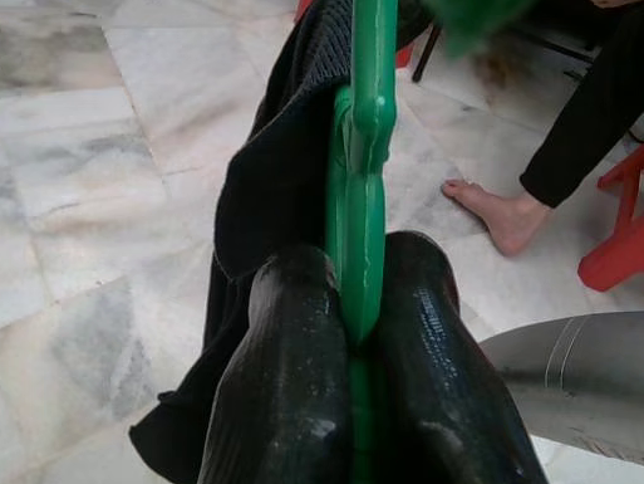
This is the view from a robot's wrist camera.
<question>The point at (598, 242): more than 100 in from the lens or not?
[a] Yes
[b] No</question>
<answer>[b]</answer>
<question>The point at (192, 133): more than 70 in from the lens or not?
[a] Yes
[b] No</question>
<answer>[b]</answer>
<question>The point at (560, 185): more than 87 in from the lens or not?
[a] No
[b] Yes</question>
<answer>[a]</answer>
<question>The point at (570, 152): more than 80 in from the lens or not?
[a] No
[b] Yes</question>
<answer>[a]</answer>
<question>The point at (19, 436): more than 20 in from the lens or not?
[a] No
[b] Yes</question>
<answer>[b]</answer>
